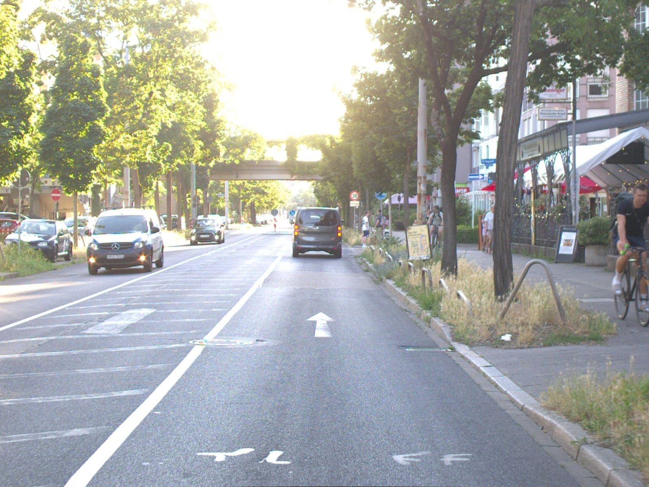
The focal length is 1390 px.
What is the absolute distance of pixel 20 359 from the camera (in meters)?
14.7

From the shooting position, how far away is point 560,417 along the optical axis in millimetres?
10411

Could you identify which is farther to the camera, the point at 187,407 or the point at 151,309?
the point at 151,309

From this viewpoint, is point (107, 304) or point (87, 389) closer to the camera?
point (87, 389)

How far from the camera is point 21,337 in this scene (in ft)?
57.9

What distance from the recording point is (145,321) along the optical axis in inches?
794

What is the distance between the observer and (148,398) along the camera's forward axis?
1162cm

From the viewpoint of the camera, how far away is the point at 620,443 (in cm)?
892

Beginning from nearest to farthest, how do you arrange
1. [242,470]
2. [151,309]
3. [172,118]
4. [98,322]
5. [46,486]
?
[46,486]
[242,470]
[98,322]
[151,309]
[172,118]

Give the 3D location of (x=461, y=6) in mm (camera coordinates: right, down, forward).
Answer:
(2661, -4555, 26914)

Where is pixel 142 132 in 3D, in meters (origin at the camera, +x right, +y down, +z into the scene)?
(-8.42, -5.08, 64.28)

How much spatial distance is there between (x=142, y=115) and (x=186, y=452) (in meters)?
57.0

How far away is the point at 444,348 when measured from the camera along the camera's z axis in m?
17.1

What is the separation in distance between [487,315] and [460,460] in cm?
967

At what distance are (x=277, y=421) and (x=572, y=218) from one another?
29000mm

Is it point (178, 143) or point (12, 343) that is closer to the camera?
point (12, 343)

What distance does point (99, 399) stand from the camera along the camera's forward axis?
11.6 metres

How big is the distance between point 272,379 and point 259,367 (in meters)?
1.08

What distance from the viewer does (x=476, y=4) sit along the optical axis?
30.4m

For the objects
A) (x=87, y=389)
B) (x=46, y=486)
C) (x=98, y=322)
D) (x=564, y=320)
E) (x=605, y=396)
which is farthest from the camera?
(x=98, y=322)

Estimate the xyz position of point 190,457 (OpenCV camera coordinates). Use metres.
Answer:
(-0.86, 1.36, 8.91)

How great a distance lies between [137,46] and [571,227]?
39898 millimetres

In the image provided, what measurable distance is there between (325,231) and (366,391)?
127 feet
